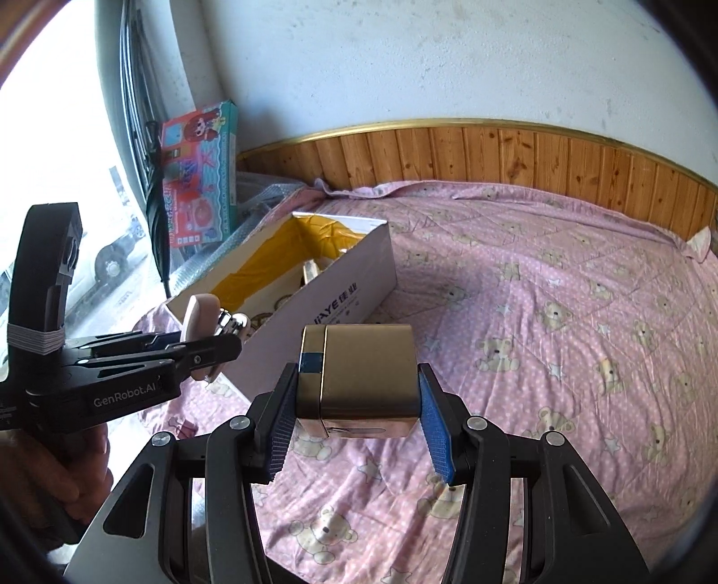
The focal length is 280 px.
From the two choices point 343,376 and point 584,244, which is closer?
point 343,376

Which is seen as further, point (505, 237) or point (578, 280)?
point (505, 237)

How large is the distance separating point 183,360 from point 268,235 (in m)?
0.411

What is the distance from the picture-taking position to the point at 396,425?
0.351 ft

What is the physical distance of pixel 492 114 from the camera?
0.501 m

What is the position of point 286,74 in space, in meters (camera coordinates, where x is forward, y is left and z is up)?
(0.645, 0.219, 0.709)

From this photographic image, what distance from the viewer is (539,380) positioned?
27.3cm

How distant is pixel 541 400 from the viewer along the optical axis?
254 millimetres

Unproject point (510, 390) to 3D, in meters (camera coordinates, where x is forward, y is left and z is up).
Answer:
(0.279, -0.185, -0.110)

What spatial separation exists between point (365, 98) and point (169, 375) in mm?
790

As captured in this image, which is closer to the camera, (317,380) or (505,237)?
(317,380)

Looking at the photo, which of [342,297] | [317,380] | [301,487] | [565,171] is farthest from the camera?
[565,171]

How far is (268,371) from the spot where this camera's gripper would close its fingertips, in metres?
0.192

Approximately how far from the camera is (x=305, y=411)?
0.102 meters

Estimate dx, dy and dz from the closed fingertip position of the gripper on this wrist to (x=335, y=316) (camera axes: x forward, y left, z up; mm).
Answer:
(232, 27, 12)

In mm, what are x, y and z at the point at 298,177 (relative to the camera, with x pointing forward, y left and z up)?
(905, 203, 429)

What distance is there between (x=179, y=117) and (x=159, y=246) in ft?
1.622

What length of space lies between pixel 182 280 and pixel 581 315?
37.31 inches

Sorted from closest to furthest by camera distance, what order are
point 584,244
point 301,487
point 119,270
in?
point 301,487
point 584,244
point 119,270

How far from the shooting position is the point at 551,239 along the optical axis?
0.480 metres

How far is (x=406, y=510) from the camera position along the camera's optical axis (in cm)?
20.4

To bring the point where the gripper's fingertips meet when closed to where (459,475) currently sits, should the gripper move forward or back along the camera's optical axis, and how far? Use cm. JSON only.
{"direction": "back", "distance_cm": 7.0}

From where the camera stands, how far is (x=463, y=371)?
31.9 cm

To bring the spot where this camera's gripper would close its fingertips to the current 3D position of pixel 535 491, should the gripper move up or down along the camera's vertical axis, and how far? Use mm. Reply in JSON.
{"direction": "down", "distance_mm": 17}

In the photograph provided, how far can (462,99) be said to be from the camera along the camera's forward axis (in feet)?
1.674

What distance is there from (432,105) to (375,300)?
533 millimetres

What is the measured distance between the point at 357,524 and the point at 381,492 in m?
0.043
